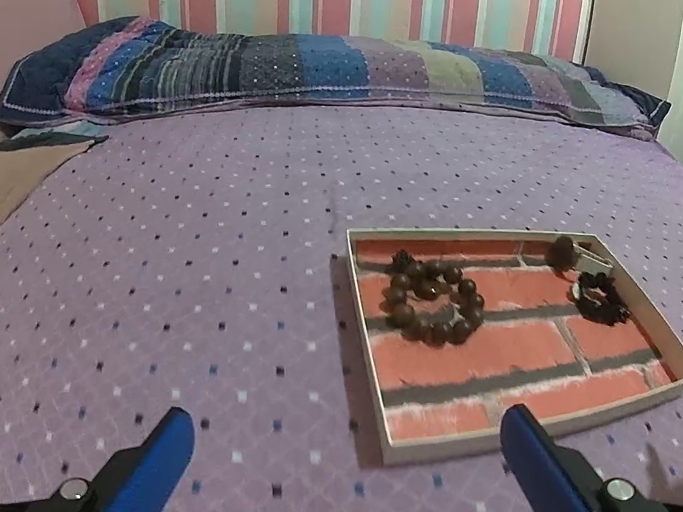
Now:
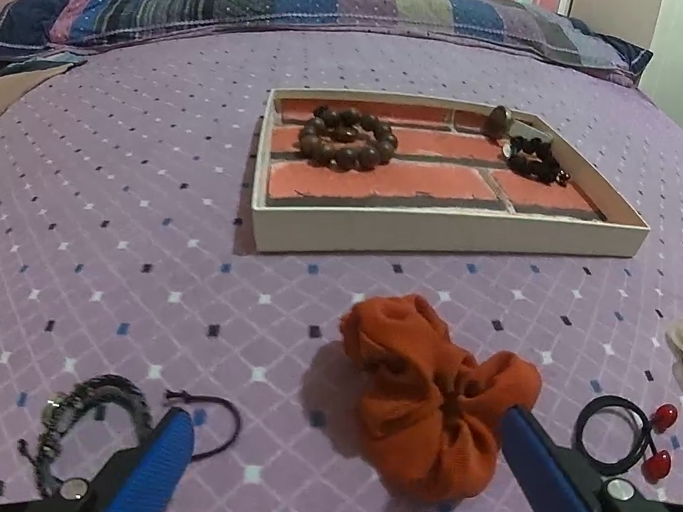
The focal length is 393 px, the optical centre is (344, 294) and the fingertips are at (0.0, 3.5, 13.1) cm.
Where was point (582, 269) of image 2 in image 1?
[644, 425]
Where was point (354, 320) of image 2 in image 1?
out of view
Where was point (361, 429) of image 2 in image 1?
out of view
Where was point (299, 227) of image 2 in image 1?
[429, 449]
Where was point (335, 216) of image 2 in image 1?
[463, 440]
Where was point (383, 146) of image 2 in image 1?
[474, 313]
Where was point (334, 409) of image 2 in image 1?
out of view
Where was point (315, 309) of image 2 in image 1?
out of view
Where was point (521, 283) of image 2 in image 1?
[601, 460]
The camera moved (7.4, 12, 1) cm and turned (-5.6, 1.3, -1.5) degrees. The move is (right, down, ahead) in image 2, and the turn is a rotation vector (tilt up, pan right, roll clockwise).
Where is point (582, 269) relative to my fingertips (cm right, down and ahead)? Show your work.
Same point in image 1: (644, 425)
Lens distortion: too large to triangulate
Estimated depth: about 26.7 cm
Right of the camera: about 18.7 cm
Down from the camera: about -2.0 cm
From the fingertips = (right, down, depth) - fingertips = (18.7, -2.0, 26.7) - (0.0, 3.5, 13.1) = (18.7, -5.5, 13.6) cm
Is that point where the fingertips would close? no
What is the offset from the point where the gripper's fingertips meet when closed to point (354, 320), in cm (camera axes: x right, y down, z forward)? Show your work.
Same point in image 1: out of view, so can't triangulate
Estimated depth: about 15.9 cm
Right of the camera = (x - centre x) * depth / focal length = (354 - 344) * 15.9 / 393 = 0.4 cm
Down from the camera = (y - centre y) * depth / focal length = (320 - 294) * 15.9 / 393 = 1.1 cm
From the fingertips = (right, down, depth) - fingertips = (0.4, 1.1, 15.9) - (0.0, 3.5, 13.1) = (0.4, -2.4, 2.8) cm
Is that point where the fingertips would close? no
